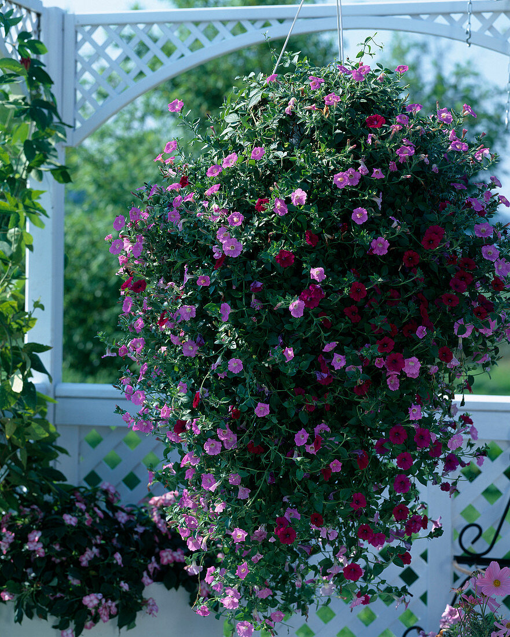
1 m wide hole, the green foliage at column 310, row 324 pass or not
yes
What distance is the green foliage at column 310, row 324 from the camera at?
The z-distance from the camera to the green foliage at column 310, row 324 is 1.73 m.
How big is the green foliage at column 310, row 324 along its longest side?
The physical length of the green foliage at column 310, row 324 comes to roughly 1.08 m.
